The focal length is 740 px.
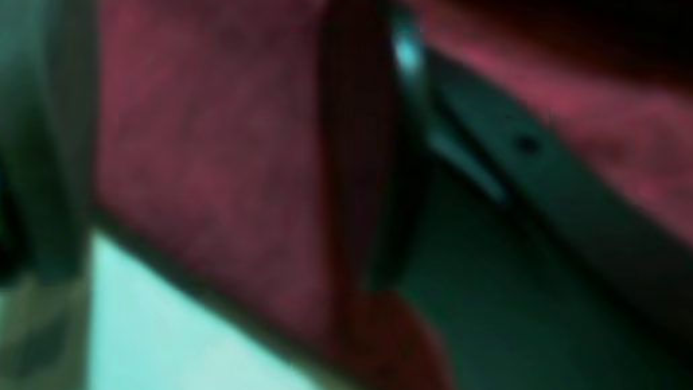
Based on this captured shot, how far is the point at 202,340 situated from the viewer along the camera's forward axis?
12.4cm

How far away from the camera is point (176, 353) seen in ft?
0.406

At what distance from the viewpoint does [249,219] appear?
114 millimetres

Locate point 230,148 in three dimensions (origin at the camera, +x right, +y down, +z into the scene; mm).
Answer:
(-18, -7, 112)

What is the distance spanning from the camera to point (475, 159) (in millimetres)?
81

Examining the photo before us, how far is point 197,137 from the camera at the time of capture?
111 mm

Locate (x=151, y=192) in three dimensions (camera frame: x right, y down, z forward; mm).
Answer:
(-30, 0, 110)

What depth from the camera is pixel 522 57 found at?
4.88 inches

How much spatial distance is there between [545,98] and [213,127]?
2.04 inches

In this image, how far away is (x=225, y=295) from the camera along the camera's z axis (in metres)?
0.118

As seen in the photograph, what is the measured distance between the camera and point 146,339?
0.123m

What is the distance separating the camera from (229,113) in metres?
0.112

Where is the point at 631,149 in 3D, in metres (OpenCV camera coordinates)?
(0.043, -0.008, 0.124)
